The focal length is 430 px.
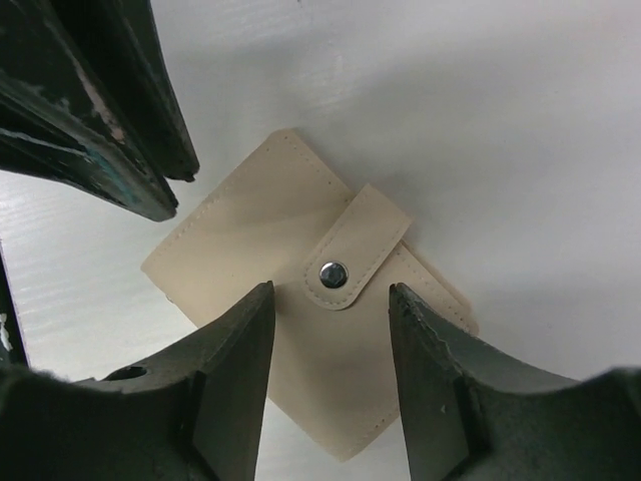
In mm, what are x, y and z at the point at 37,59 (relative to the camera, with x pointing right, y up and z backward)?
(-48, 31, -74)

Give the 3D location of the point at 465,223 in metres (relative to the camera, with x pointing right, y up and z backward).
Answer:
(0.056, 0.006, -0.165)

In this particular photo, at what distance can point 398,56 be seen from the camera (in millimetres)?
166

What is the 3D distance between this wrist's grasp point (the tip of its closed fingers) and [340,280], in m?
0.005

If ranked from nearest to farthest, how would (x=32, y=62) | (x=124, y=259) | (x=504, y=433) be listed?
(x=504, y=433) < (x=32, y=62) < (x=124, y=259)

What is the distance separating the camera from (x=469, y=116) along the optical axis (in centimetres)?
16.4

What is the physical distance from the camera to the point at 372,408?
157 mm

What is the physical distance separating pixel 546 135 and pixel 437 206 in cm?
5.0

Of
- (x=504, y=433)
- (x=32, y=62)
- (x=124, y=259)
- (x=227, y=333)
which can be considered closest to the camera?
(x=504, y=433)

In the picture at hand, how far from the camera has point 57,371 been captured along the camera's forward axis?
0.584 feet

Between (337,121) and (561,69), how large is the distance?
88mm

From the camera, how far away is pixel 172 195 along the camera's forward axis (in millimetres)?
127

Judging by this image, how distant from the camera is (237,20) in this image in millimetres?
171

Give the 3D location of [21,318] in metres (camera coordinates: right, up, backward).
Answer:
(-0.121, -0.032, -0.179)

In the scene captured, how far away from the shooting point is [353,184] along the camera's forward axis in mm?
168

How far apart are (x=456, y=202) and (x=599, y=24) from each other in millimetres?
87

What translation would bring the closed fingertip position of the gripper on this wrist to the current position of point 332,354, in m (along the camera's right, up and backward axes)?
(0.001, -0.024, -0.009)

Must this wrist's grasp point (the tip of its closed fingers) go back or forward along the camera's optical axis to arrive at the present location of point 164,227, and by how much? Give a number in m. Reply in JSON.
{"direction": "forward", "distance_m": 0.024}

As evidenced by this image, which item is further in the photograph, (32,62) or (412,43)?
(412,43)

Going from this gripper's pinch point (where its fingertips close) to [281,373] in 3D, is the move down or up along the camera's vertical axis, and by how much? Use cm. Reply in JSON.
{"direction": "down", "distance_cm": 3.1}

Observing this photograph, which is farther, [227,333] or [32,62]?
[227,333]

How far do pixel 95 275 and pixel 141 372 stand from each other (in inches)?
4.64

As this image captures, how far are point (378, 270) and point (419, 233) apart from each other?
0.078ft

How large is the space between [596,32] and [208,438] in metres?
0.189

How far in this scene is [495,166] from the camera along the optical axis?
164 mm

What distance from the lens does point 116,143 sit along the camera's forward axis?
0.322 ft

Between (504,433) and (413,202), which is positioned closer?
(504,433)
